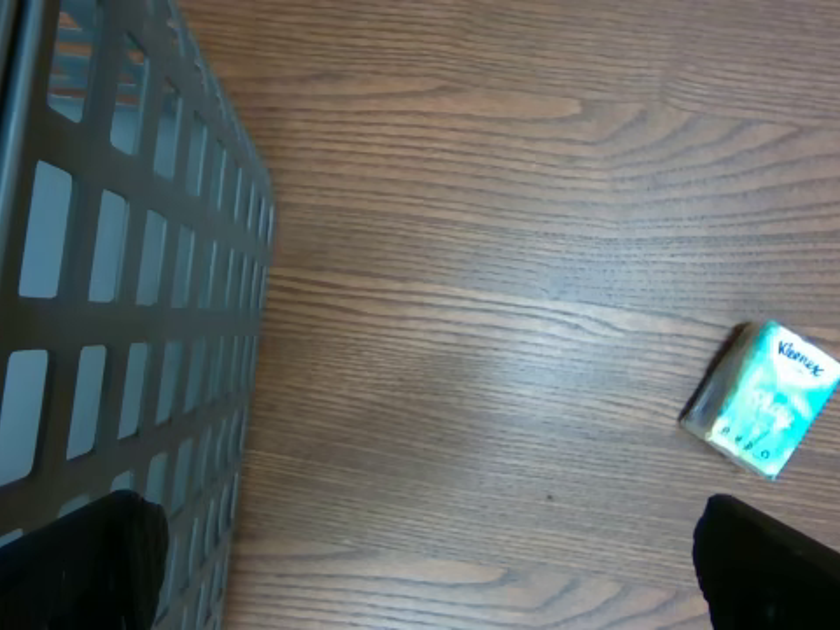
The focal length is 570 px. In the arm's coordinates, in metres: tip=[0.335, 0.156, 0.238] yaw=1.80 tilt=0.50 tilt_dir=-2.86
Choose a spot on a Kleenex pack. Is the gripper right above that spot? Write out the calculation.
Kleenex pack: at (767, 391)
Where the gripper would land: (434, 393)
Error right in the picture: about 0.180 m
Error up in the picture: about 0.006 m
Picture right, in the arm's axes = (cos(yaw), sin(yaw)) = (cos(1.80), sin(1.80)) = (-0.227, 0.974)
Picture up, in the arm's axes = (-sin(yaw), cos(yaw)) = (-0.974, -0.227)
Move = error right * picture right + error up * picture up = 0.180 * (-0.227, 0.974) + 0.006 * (-0.974, -0.227) = (-0.047, 0.174) m
Goal = tip + move = (0.335, 0.156) + (-0.047, 0.174) = (0.288, 0.330) m
Distance to move = sqrt((-0.047)^2 + 0.174^2) = 0.180 m
Lined up (within 0.02 m)? 0.180 >= 0.02, so no
